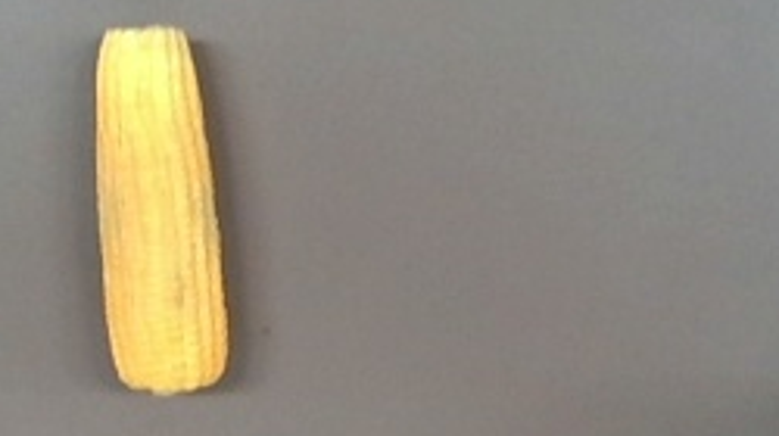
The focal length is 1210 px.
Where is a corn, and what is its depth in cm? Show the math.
Pixel: (154, 166)
Edges: (141, 30), (173, 393)
Span in the image = sqrt((173 - 141)**2 + (393 - 30)**2) = 364 px
True span ~ 15.1 cm
Depth = focal length * true span / span in the image = 1210 * 15.1 / 364 = 50.2 cm
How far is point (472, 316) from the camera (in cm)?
55.1
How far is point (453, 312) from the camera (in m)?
0.551
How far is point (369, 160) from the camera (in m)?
0.537
